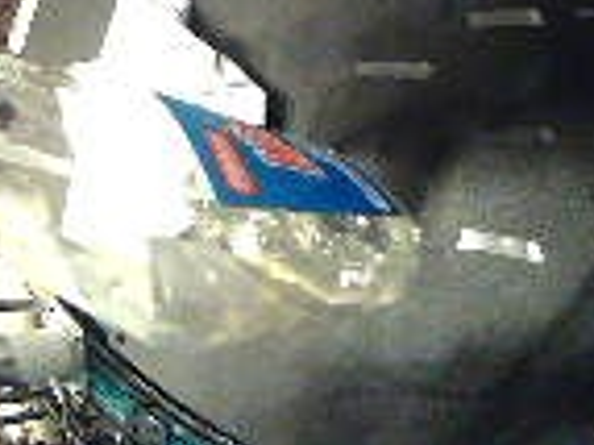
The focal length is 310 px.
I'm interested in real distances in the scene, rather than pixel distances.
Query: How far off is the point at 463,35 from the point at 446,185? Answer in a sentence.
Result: Going straight from the point at 446,185 to the point at 463,35 covers 0.094 metres.
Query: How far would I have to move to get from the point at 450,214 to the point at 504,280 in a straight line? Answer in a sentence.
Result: In the real scene, the point at 450,214 and the point at 504,280 are separated by 0.052 metres, point to point.
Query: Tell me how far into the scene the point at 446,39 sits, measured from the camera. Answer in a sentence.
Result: The point at 446,39 appears at a camera distance of 0.164 metres.
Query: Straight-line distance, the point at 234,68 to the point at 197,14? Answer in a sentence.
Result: The straight-line distance between the point at 234,68 and the point at 197,14 is 0.111 metres.
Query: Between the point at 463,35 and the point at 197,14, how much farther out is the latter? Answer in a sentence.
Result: Taking the point at 463,35 as the reference, the point at 197,14 is farther away by 0.096 metres.
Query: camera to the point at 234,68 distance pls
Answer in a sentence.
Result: By my estimate, the point at 234,68 is 0.215 metres from the camera.
